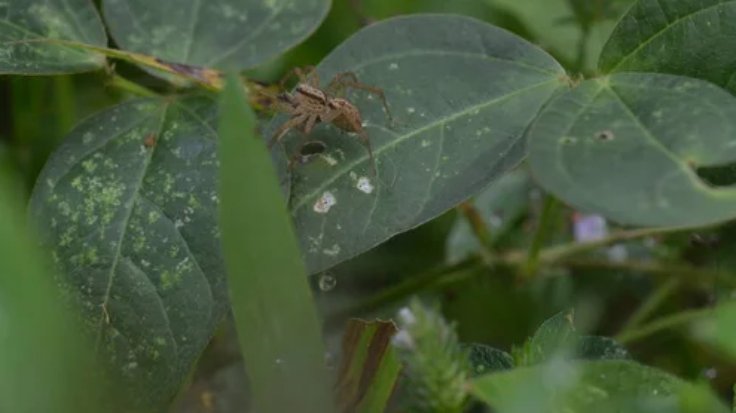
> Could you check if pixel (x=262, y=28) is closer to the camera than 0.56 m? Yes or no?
yes
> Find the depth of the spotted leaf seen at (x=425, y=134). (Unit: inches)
10.2 in
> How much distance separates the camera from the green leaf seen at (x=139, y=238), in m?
0.256 m
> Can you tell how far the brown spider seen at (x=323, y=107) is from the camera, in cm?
26.4 cm
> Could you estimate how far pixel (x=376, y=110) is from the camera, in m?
0.264 m
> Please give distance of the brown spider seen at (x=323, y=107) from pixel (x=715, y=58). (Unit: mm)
67 mm
